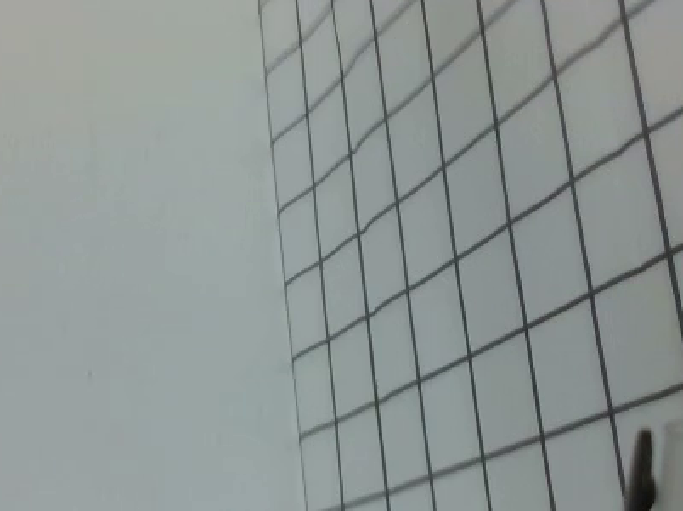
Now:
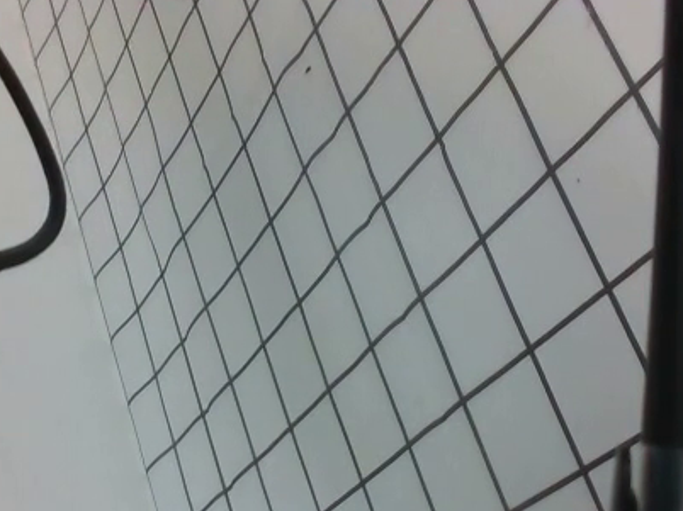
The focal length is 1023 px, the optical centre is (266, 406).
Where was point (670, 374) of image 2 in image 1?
moved
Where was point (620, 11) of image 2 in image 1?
out of view
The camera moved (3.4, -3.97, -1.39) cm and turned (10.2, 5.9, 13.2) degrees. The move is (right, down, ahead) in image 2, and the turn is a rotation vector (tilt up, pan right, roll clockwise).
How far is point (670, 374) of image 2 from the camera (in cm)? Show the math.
In image 1: it moved, so can't triangulate
Estimated depth ≈ 11.8 cm
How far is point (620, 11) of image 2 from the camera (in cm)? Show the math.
In image 1: out of view, so can't triangulate
Estimated depth ≈ 37.8 cm
